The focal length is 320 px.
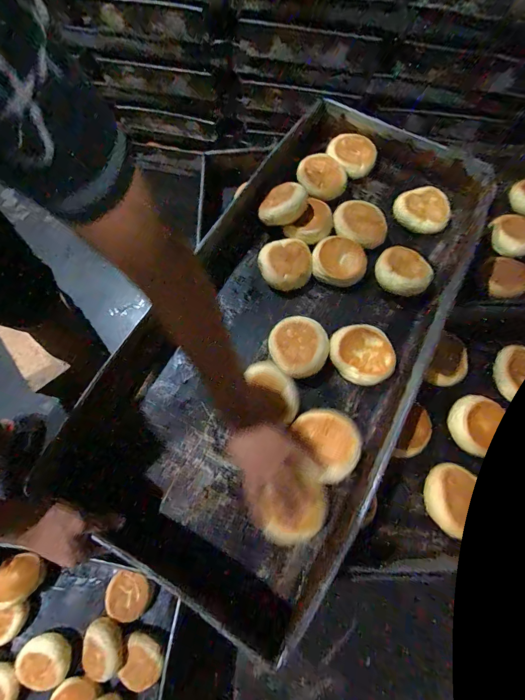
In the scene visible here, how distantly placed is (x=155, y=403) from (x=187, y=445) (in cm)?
7.9

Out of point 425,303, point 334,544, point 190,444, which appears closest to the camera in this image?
point 334,544

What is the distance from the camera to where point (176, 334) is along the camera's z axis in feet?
1.708

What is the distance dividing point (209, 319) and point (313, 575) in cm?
39.2

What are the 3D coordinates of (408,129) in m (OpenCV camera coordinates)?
(0.267, -0.402, 0.584)

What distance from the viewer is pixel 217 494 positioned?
433 millimetres

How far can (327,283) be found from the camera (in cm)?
53.9

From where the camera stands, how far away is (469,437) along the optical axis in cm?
50.1

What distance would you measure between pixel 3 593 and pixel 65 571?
4.06 inches

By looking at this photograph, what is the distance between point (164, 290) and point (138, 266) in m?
0.057

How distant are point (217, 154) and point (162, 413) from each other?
17.05 inches

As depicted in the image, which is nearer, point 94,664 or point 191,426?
point 191,426

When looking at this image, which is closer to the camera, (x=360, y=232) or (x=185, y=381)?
(x=185, y=381)

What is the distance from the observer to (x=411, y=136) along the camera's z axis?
1.915 ft

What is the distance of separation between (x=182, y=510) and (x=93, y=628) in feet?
1.457

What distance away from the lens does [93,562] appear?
687mm

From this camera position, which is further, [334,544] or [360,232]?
[360,232]

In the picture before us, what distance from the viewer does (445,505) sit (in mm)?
461

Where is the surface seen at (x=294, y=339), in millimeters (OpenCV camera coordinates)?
(47, -15, 474)

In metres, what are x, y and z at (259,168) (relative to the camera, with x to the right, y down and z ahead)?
(-0.005, -0.300, 0.529)

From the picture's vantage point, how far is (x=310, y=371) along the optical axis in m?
0.468

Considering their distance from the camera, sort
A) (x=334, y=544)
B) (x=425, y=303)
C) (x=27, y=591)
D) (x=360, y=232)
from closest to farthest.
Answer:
(x=334, y=544) < (x=425, y=303) < (x=360, y=232) < (x=27, y=591)

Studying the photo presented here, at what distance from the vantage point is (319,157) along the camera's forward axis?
0.600 metres
